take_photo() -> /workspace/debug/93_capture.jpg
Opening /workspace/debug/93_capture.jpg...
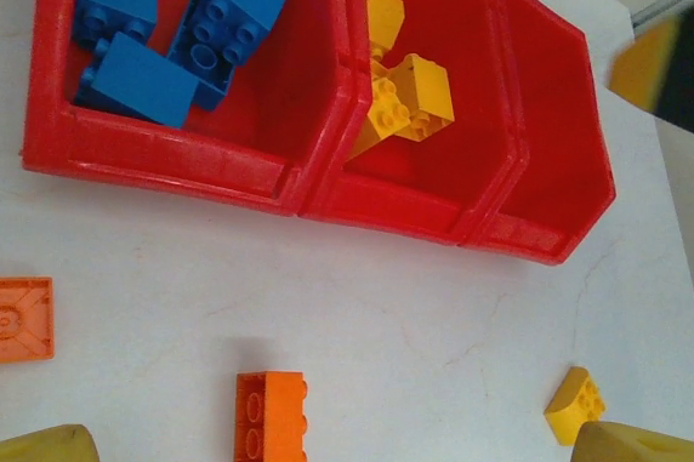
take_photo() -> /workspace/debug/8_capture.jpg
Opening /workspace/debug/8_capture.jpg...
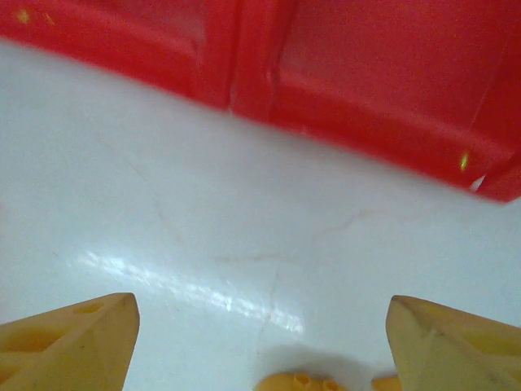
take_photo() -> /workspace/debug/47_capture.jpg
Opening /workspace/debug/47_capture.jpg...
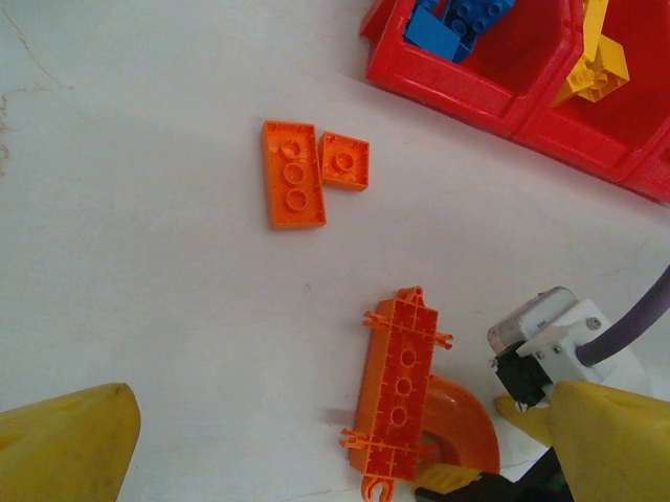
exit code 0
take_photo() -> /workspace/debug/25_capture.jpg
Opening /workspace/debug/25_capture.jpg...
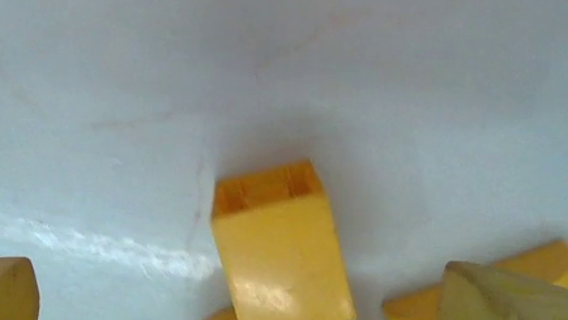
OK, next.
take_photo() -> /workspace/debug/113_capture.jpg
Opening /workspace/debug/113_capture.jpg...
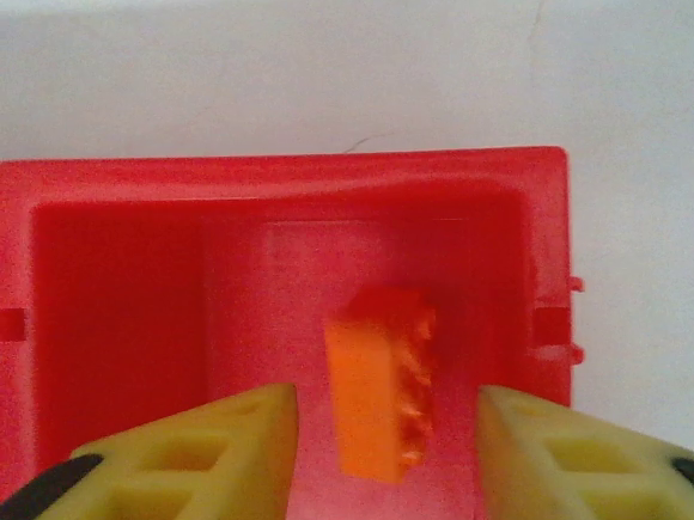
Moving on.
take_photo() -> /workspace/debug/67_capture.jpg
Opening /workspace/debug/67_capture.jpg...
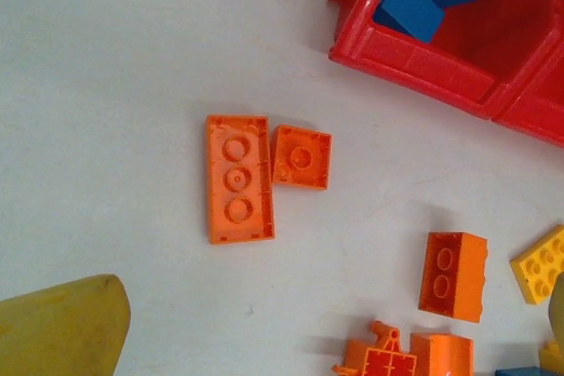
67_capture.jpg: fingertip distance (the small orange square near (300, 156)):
14.7 cm.
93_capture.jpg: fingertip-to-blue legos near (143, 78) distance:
18.0 cm.
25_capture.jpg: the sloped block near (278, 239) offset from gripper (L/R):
1.0 cm to the right.
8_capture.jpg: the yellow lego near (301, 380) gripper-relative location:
2.2 cm to the right / 9.9 cm down / 4.3 cm forward.
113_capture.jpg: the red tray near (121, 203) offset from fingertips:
5.5 cm to the left / 3.5 cm up / 2.0 cm forward.
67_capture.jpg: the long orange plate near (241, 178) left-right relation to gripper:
Left.
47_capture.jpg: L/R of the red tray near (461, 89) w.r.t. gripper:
Right.
